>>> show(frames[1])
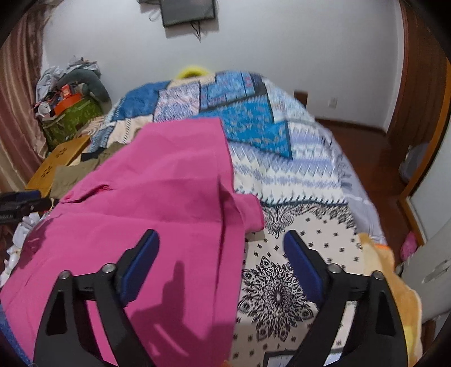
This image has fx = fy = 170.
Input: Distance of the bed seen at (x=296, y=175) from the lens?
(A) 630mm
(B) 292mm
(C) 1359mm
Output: B
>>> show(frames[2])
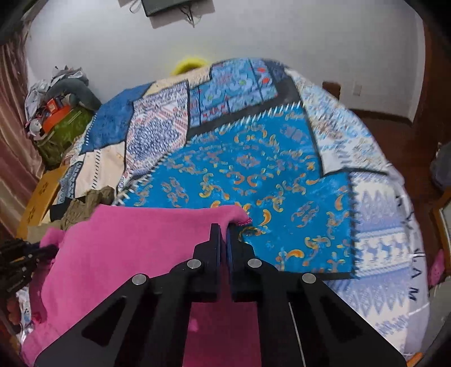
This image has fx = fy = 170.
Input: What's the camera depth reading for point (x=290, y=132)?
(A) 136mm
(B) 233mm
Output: B
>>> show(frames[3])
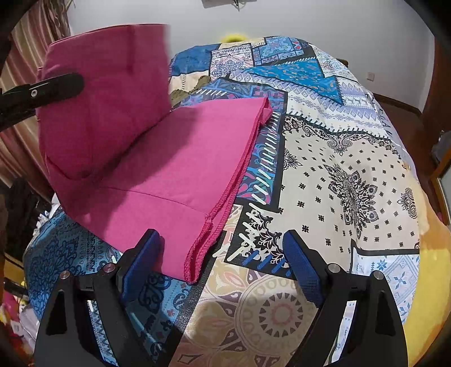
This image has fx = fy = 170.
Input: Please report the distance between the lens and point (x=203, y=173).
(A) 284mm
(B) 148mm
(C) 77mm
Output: B
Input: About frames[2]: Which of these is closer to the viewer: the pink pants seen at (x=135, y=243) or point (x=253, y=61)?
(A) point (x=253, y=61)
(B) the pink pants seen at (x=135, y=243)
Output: B
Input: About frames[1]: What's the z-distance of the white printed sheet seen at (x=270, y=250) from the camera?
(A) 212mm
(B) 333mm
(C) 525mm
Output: A
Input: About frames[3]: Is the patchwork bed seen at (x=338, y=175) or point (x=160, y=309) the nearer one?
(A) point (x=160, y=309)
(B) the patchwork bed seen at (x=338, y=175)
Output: A
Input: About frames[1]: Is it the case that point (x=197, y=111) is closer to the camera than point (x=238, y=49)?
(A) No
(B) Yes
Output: B
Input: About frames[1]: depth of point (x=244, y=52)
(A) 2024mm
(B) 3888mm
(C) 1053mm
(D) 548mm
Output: C
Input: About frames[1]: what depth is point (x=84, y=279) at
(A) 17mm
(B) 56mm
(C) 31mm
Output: B
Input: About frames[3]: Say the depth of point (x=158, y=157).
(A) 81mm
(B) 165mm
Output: B
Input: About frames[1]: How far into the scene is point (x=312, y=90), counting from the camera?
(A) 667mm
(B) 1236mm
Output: B
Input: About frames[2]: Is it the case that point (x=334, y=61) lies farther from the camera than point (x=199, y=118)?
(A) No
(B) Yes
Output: B
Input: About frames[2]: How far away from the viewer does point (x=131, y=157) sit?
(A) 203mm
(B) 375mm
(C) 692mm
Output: B
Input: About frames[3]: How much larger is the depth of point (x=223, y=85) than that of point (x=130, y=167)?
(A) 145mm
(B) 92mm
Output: A
